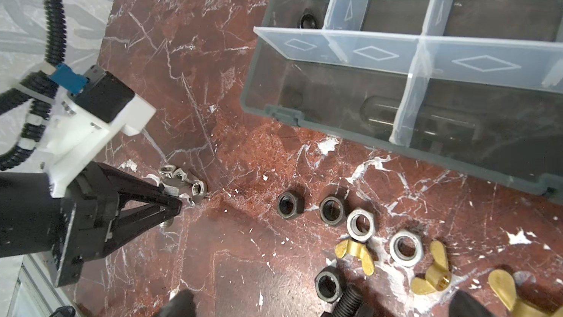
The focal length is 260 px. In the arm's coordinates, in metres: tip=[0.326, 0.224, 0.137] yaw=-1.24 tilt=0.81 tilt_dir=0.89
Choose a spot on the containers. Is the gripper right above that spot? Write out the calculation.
Containers: at (477, 57)
Where the gripper would land: (390, 255)
Error right in the image ≈ 0.066 m
Error up in the image ≈ 0.116 m
Image right, in the arm's axes = (cos(yaw), sin(yaw)) = (cos(-1.24), sin(-1.24)) = (0.325, -0.946)
Image up, in the arm's axes = (-sin(yaw), cos(yaw)) = (0.946, 0.325)
Move = error right × image right + error up × image up = 0.066 × (0.325, -0.946) + 0.116 × (0.946, 0.325) = (0.131, -0.025) m
Target = tip + move = (0.326, 0.224) + (0.131, -0.025) = (0.457, 0.199) m
Length of the move = √(0.131² + (-0.025)²) = 0.133 m
Lined up (within 0.02 m)? 0.133 ≥ 0.02, so no
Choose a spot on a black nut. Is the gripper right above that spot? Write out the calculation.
Black nut: at (308, 19)
Where the gripper would land: (390, 255)
Error right in the image ≈ -0.068 m
Error up in the image ≈ 0.207 m
Image right, in the arm's axes = (cos(yaw), sin(yaw)) = (cos(-1.24), sin(-1.24)) = (0.325, -0.946)
Image up, in the arm's axes = (-sin(yaw), cos(yaw)) = (0.946, 0.325)
Move = error right × image right + error up × image up = -0.068 × (0.325, -0.946) + 0.207 × (0.946, 0.325) = (0.174, 0.132) m
Target = tip + move = (0.326, 0.224) + (0.174, 0.132) = (0.500, 0.356) m
Length of the move = √(0.174² + 0.132²) = 0.218 m
Lined up (within 0.02 m)? 0.218 ≥ 0.02, so no
